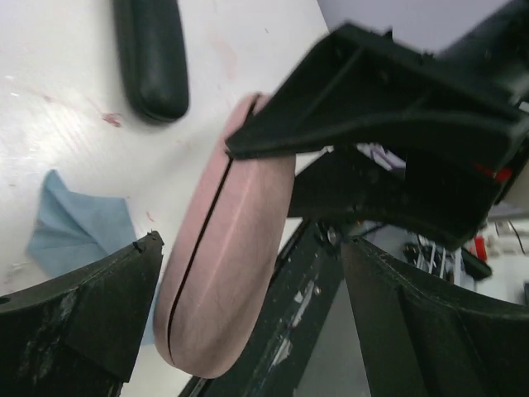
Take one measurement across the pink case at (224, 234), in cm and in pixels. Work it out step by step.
Actual size ≈ 5.0 cm
Edge pixels: (184, 221), (277, 251)
Size in the image = √((277 − 184)² + (251 − 221)²) = 98 px
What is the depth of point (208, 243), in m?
0.14
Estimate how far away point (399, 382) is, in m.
0.09
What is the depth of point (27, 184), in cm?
22.6
